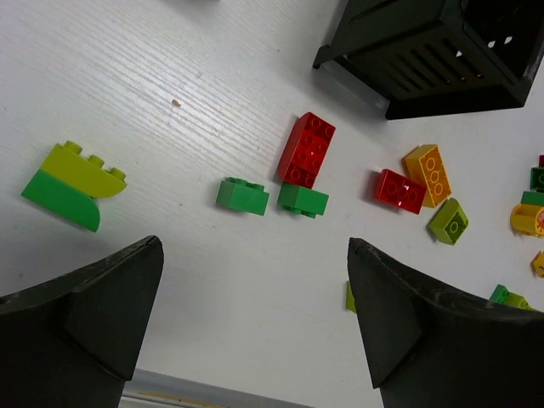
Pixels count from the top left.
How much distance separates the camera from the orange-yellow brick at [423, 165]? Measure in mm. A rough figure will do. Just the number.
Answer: 356
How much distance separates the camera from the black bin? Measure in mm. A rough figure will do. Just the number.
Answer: 235
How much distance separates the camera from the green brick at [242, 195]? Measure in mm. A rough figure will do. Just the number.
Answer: 259
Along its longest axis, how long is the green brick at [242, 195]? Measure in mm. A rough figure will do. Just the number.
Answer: 40
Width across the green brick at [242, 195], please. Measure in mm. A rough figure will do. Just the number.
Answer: 23
